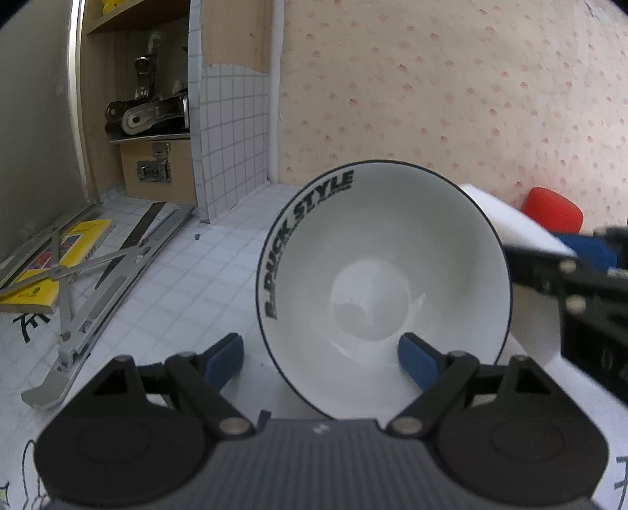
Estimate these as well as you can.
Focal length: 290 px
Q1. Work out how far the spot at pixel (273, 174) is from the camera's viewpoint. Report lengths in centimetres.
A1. ~39.0cm.

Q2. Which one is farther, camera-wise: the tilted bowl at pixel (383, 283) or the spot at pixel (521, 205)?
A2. The spot at pixel (521, 205).

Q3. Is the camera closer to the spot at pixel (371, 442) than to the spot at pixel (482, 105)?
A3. Yes.

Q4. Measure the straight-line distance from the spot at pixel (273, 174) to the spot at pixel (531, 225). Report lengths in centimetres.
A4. ~34.3cm.

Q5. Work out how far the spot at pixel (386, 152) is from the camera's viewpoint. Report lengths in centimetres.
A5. ~32.7cm.

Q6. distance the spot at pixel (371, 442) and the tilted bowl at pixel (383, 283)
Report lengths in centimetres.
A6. ~11.1cm.

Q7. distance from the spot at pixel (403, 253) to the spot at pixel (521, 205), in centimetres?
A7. ~27.1cm.

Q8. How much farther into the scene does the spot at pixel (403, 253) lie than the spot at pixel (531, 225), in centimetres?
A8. ~3.9cm.

